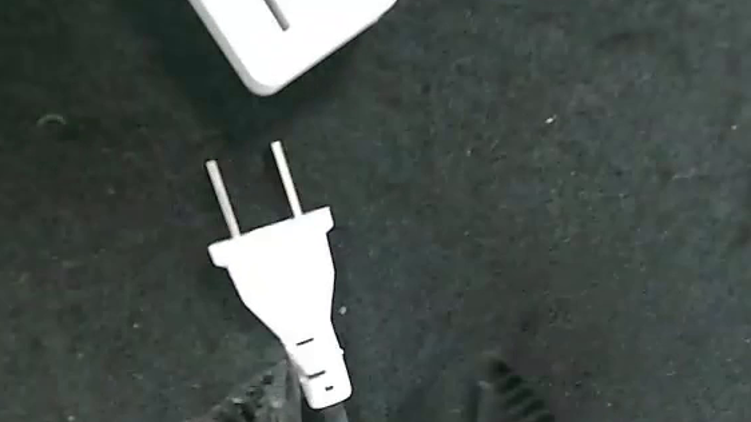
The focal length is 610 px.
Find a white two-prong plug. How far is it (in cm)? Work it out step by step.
Location: (278, 263)
Edge pixels: (232, 282), (333, 271)
Apparent size = sqrt((333 - 232)^2 + (282 - 271)^2) = 102 px
Real size: about 1.9 cm
Depth = focal length * real size / apparent size = 610 * 1.9 / 102 = 11.4 cm
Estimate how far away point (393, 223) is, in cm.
13.2
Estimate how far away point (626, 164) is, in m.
0.138
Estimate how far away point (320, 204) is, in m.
0.128
